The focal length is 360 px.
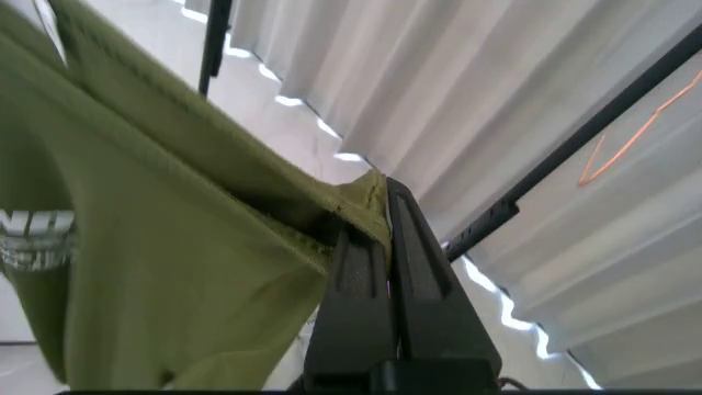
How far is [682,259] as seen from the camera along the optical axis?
104.5cm

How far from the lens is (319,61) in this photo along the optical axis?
159.0cm

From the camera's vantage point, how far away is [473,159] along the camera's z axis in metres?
1.283

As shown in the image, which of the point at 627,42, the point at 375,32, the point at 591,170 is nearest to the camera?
the point at 627,42

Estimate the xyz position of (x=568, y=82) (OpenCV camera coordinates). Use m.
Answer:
(0.644, -0.336, 1.028)

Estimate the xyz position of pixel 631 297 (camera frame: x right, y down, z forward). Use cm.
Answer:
(94.6, 33.7, 117.1)

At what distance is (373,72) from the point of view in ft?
4.737

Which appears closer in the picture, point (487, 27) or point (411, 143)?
point (487, 27)

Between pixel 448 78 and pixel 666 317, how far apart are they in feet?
3.502

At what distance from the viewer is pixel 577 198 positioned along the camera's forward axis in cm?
115.4

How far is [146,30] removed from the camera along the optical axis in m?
1.600

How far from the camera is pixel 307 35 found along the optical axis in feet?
4.870

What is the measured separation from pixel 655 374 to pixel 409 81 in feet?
4.507

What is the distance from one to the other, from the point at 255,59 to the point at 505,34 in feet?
4.018

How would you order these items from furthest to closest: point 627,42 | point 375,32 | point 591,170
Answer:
point 375,32 > point 591,170 > point 627,42

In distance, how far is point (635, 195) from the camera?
3.460ft

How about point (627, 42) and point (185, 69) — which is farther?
point (185, 69)

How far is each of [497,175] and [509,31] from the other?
0.465m

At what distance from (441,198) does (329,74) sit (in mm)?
742

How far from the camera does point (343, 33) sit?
1.464 metres

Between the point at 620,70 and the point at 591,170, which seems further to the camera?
the point at 591,170

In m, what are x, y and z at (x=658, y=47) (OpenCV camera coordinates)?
(0.778, -0.376, 0.878)

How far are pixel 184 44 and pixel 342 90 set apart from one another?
78.7 cm
